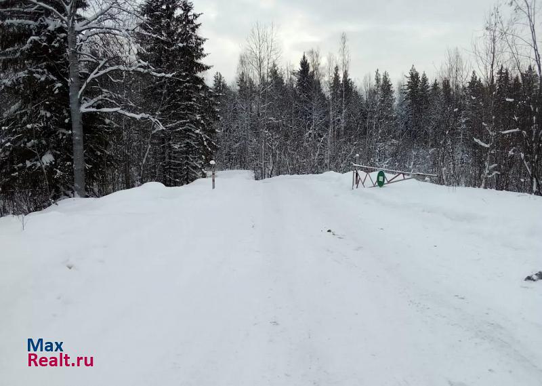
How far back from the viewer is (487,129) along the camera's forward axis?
56.5 ft

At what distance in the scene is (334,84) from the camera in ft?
107

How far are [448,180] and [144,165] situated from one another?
2349 cm

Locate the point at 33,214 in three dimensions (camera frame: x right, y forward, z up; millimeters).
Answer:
(-5454, 6848, -498)

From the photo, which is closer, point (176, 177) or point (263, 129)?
point (176, 177)

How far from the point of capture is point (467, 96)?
2767 centimetres

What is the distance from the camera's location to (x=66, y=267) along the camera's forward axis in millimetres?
4109

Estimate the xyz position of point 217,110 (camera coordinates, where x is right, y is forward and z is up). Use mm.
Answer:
(-4152, 22984, 6372)

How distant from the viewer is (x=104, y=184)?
17453mm

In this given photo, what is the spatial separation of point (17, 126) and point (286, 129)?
1175 inches

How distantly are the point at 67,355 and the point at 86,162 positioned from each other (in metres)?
11.3

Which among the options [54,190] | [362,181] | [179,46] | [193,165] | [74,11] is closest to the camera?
[74,11]

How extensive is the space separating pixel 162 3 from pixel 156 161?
1117 cm

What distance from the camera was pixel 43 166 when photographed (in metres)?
9.27

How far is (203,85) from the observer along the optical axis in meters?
21.1

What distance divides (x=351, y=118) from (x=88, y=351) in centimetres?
4524

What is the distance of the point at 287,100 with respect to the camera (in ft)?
140

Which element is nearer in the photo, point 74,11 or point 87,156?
point 74,11

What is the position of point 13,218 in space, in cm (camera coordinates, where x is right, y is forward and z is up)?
(-490, 567, -48)

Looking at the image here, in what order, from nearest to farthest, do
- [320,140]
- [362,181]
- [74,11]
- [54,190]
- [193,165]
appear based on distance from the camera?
[74,11] → [54,190] → [362,181] → [193,165] → [320,140]

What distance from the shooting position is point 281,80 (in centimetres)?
4844

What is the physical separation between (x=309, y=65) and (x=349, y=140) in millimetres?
12385

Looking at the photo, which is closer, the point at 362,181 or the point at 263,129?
the point at 362,181
